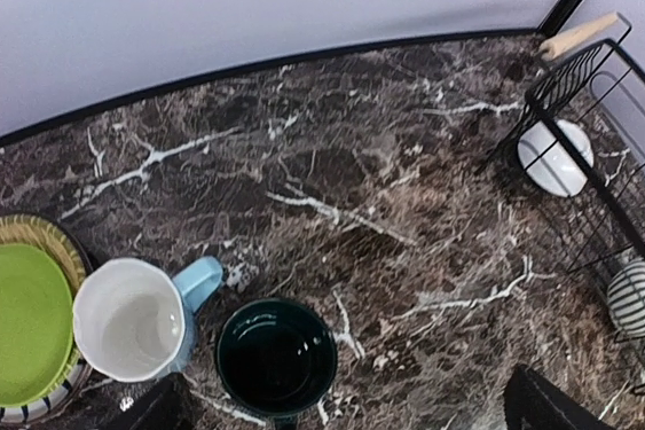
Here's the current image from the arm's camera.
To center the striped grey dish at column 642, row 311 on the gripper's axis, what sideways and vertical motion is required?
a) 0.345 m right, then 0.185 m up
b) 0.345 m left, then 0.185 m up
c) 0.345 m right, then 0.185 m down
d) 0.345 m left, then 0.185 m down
c
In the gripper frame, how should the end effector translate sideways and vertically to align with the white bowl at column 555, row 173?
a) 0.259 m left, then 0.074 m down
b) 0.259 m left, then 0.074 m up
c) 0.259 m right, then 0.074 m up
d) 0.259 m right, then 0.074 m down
d
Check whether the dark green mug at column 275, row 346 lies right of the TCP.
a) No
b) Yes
a
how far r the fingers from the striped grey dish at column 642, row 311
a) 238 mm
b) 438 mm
b
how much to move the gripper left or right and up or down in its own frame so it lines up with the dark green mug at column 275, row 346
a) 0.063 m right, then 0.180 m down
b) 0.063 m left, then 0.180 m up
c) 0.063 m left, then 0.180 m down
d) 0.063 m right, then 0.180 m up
c
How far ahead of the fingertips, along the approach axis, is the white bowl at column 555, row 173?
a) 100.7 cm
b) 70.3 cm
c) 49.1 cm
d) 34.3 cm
d
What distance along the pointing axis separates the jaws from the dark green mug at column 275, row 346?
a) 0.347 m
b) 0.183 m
b
